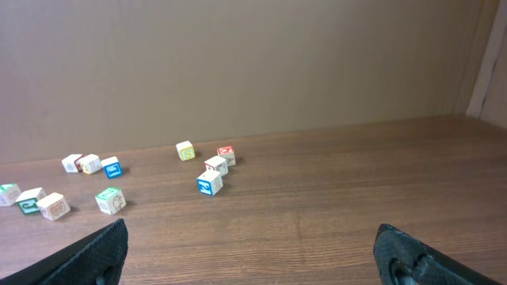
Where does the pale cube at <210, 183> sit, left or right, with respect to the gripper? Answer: left
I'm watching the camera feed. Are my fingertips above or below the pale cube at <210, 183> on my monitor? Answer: below
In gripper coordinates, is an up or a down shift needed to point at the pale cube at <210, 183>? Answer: down
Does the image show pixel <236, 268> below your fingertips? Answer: yes
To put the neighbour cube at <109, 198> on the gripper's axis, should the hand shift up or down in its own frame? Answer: down
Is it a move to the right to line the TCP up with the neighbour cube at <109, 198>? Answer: no
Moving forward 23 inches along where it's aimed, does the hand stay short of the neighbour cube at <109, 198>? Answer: no
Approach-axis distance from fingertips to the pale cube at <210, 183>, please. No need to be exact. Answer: approximately 29 centimeters
